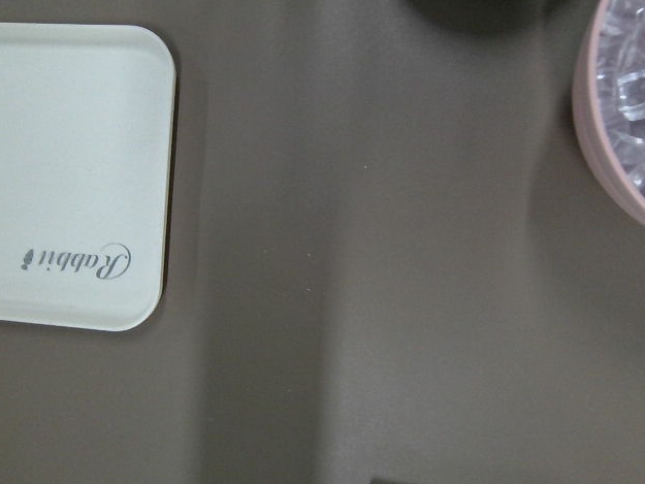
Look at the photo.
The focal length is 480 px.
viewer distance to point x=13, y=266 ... 14.5in.
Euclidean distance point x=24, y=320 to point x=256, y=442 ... 7.9in.
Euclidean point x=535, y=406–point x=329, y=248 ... 7.1in.
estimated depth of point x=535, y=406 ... 13.0in.
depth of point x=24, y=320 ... 14.4in.
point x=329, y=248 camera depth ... 13.6in.
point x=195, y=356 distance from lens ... 13.9in.
